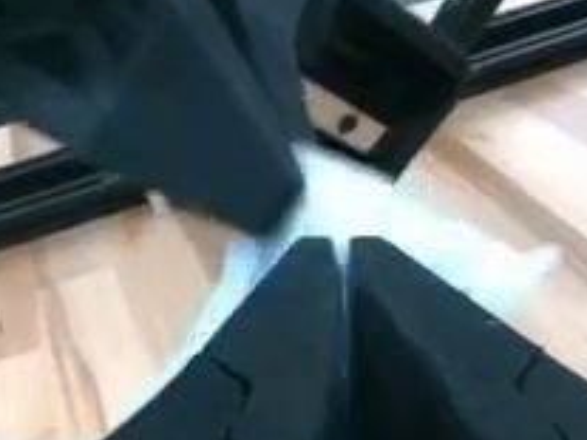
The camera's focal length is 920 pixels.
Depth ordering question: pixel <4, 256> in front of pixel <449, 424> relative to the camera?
no
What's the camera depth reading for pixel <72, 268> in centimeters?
approximately 51.0 centimeters
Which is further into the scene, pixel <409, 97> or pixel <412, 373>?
pixel <409, 97>
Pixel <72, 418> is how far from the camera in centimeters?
approximately 40.9 centimeters
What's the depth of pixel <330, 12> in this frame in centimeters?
approximately 21.3 centimeters
